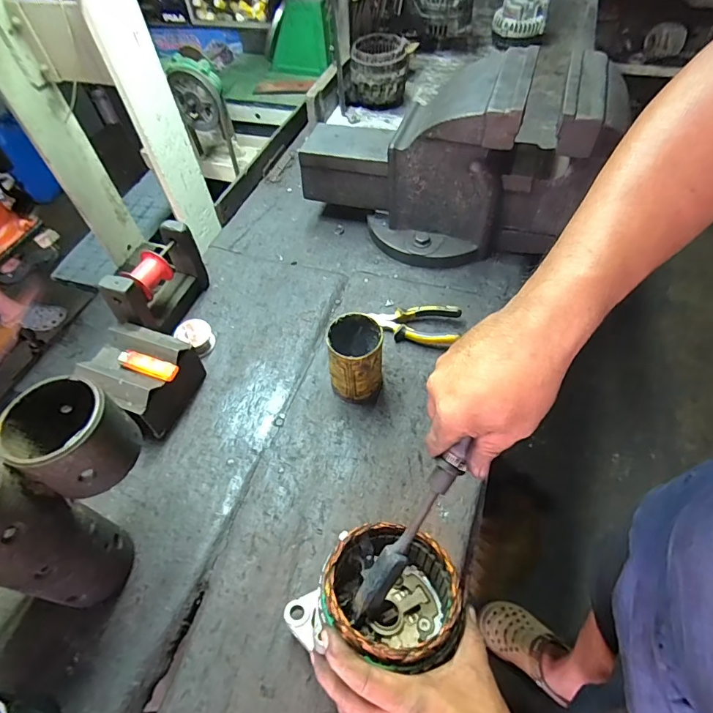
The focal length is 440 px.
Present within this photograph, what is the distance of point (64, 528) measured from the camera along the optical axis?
1.334ft

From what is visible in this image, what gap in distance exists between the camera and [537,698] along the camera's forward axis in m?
1.075

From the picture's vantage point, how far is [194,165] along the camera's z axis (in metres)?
0.932

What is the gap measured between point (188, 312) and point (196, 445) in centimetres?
25.0

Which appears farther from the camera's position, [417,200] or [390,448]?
[417,200]

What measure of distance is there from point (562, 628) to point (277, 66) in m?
1.842

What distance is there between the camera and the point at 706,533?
1.080ft

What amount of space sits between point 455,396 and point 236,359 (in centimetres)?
44.9

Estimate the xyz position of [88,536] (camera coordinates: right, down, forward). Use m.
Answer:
(-0.270, 0.181, 0.441)

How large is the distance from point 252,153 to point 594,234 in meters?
1.101

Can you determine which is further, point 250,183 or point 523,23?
point 523,23

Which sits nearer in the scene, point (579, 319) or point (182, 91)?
point (579, 319)

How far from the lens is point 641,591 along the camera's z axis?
46.5 cm

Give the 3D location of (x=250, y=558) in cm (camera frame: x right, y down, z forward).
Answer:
(-12.6, 24.0, 52.1)

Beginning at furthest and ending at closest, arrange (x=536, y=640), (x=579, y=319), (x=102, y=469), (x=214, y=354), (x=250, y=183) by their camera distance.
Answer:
1. (x=536, y=640)
2. (x=250, y=183)
3. (x=214, y=354)
4. (x=102, y=469)
5. (x=579, y=319)

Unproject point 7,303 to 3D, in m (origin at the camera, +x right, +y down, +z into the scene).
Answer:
(-1.450, -0.221, 1.818)

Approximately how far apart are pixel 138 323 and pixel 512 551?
1.151 m

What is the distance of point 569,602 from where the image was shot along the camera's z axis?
1.199 metres

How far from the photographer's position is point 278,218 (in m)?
0.912

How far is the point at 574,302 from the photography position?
294 mm

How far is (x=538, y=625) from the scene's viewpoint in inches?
43.81

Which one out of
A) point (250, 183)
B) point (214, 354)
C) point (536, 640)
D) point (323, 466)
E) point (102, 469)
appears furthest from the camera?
point (536, 640)

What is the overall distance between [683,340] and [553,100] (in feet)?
3.533
